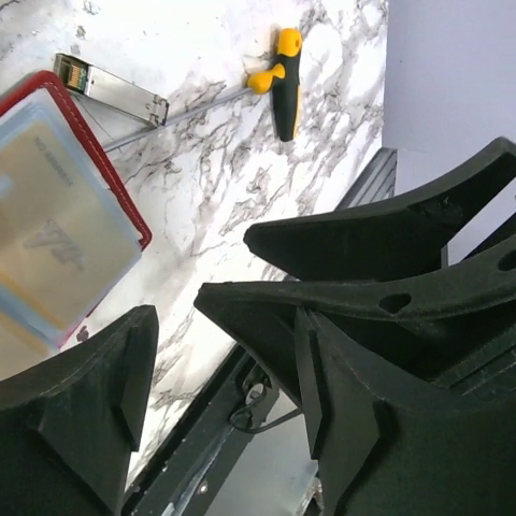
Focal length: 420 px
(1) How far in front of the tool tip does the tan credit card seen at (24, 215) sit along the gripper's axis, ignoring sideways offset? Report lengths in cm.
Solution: 4.1 cm
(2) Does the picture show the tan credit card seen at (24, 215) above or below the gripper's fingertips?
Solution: Above
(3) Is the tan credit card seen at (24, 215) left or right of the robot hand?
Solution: Left
